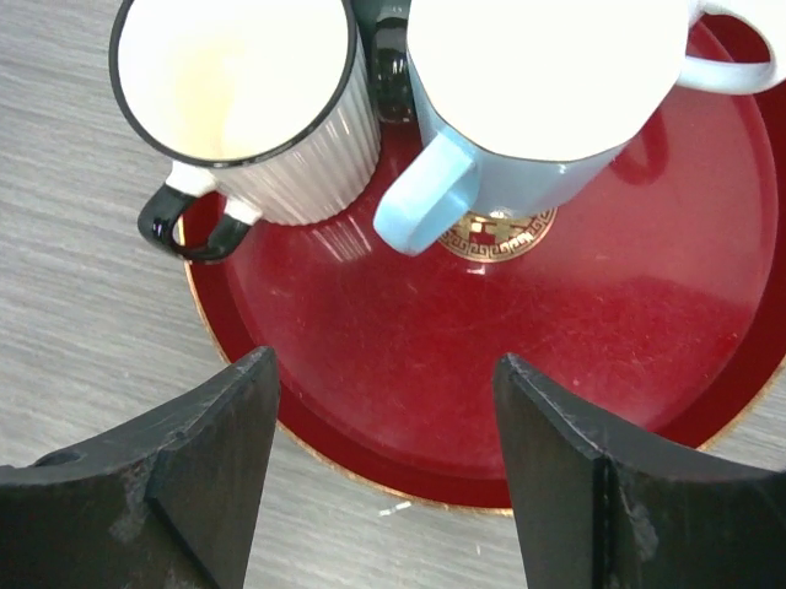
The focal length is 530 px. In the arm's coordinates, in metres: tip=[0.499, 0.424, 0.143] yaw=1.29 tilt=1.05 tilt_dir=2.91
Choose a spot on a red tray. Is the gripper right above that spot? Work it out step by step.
Red tray: at (645, 288)
Spot straight below the gripper: (407, 376)
Offset right in the image: about 0.118 m
Offset up in the image: about 0.041 m
Image right, in the arm's axes = (cos(yaw), sin(yaw)) = (cos(1.29), sin(1.29)) = (0.277, 0.961)
Image up, in the arm's axes = (-sin(yaw), cos(yaw)) = (-0.961, 0.277)
Move = offset right * image right + offset up * image up = 0.118 * (0.277, 0.961) + 0.041 * (-0.961, 0.277) = (-0.007, 0.125) m
New position = tip + move = (0.499, 0.424) + (-0.007, 0.125) = (0.492, 0.549) m
Distance to move = sqrt((-0.007)^2 + 0.125^2) = 0.125 m
Lined up (within 0.02 m)? 0.125 >= 0.02, so no
